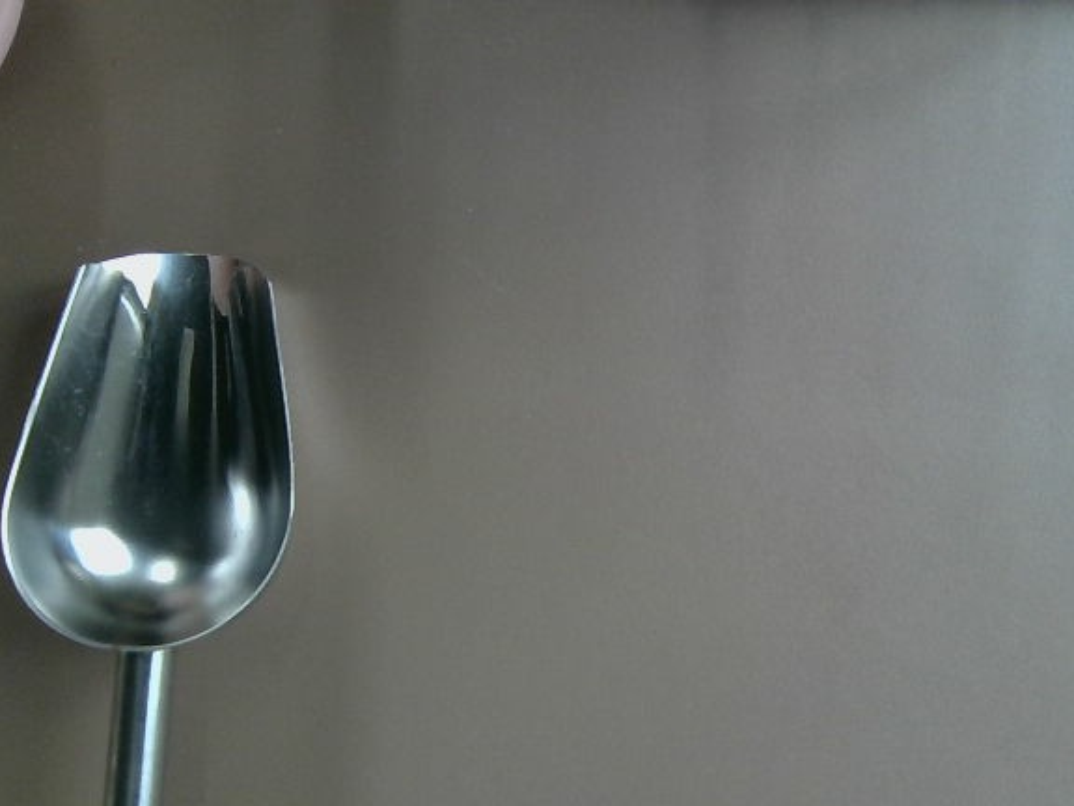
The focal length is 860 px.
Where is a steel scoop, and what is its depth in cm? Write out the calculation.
Position in the image: (148, 493)
Endpoints: (2, 521), (246, 603)
Size in the image = √((246 − 2)² + (603 − 521)²) = 257 px
Physical size ≈ 8.7 cm
Depth = focal length × physical size ÷ size in the image = 860 × 8.7 ÷ 257 = 29.1 cm
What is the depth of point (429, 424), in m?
0.34
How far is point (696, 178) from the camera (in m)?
0.35
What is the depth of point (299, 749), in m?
0.34
